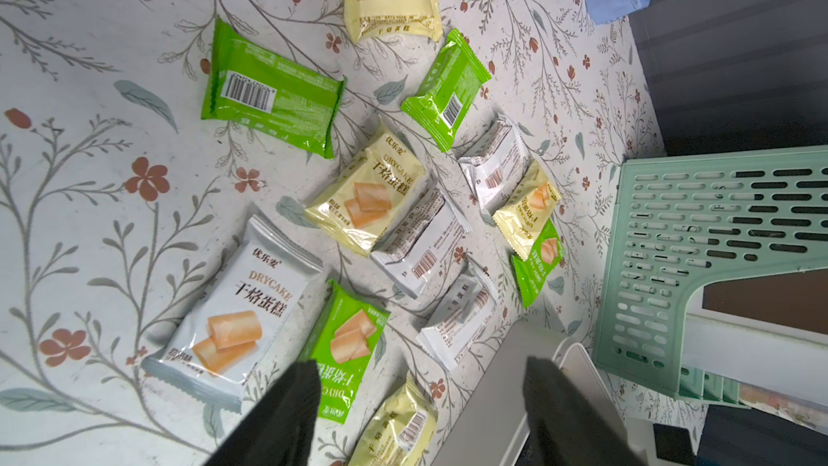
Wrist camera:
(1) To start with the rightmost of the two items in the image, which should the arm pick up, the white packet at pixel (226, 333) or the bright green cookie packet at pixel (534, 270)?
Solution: the bright green cookie packet
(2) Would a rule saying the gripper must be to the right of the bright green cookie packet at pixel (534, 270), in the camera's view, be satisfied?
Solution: no
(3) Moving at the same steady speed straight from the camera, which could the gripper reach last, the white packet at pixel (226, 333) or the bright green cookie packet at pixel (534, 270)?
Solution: the bright green cookie packet
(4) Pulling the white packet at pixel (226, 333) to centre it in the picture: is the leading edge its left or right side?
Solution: right
